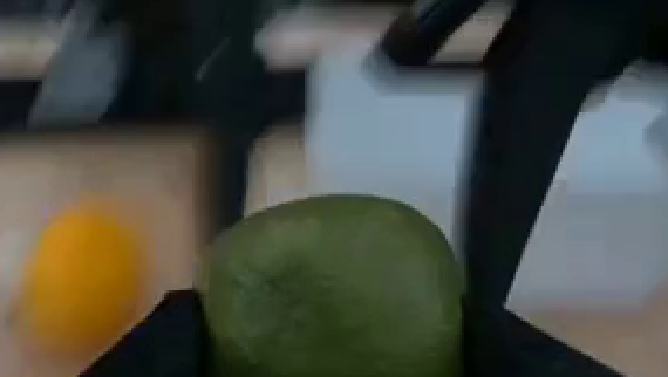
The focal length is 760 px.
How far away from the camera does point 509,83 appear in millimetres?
144

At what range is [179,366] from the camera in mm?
80

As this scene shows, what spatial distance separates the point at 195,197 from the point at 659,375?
269mm

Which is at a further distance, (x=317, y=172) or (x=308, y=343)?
(x=317, y=172)

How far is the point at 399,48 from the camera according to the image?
517mm

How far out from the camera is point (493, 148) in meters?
0.143

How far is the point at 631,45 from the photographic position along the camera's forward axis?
0.484ft

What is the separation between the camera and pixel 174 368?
7.9 centimetres

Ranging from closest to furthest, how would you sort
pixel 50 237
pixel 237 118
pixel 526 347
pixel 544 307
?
1. pixel 526 347
2. pixel 237 118
3. pixel 50 237
4. pixel 544 307

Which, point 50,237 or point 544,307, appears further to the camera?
point 544,307

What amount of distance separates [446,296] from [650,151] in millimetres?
359

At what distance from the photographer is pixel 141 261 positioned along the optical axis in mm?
358

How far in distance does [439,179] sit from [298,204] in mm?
261

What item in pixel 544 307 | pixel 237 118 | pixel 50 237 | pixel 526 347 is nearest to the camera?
pixel 526 347

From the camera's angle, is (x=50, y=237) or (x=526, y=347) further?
(x=50, y=237)

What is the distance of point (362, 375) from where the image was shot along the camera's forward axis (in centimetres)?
8.9

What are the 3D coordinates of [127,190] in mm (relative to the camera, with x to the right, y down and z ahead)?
(-128, 1, 464)

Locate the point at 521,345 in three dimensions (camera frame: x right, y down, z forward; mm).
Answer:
(21, 18, 88)

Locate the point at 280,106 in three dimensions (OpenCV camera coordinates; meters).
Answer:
(-0.038, -0.057, 0.528)

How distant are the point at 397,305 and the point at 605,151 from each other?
37.5 cm

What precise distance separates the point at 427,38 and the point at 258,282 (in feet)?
1.447

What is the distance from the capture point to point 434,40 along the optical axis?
51.6 centimetres

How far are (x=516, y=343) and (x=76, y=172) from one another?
0.432 meters
